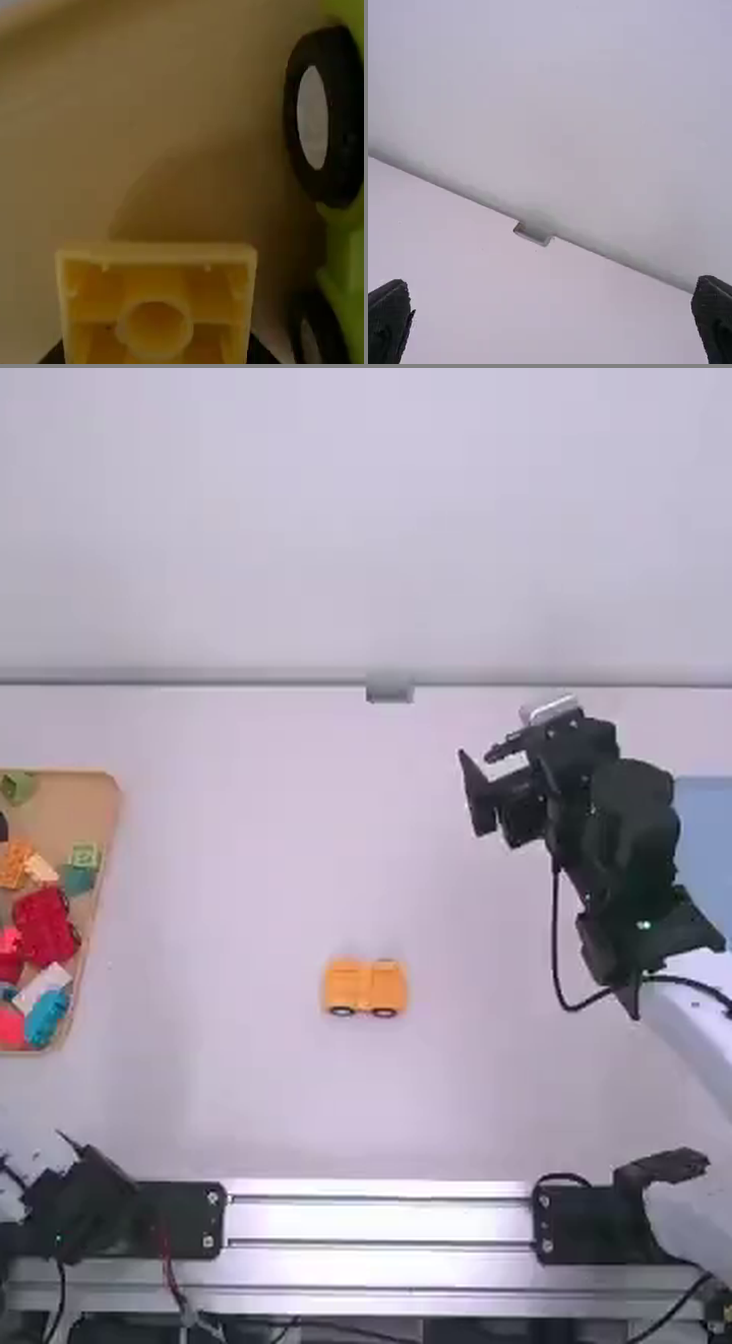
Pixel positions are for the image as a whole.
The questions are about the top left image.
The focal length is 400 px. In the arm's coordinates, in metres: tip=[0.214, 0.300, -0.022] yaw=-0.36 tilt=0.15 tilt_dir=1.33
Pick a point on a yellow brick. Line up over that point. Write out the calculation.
Yellow brick: pixel (156, 350)
Spot straight below the gripper: (156, 351)
Error right in the image ≈ 0.001 m
Error up in the image ≈ 0.017 m
Image right, in the arm's axes = (cos(yaw), sin(yaw)) = (cos(-0.36), sin(-0.36)) = (0.936, -0.352)
Image up, in the arm's axes = (-sin(yaw), cos(yaw)) = (0.352, 0.936)
Move = error right · image right + error up · image up = 0.001 · (0.936, -0.352) + 0.017 · (0.352, 0.936) = (0.007, 0.016) m
Target = tip + move = (0.214, 0.300) + (0.007, 0.016) = (0.221, 0.316) m
Length of the move = √(0.007² + 0.016²) = 0.017 m
Lined up before moving (within 0.02 m)? 0.017 < 0.02, so yes
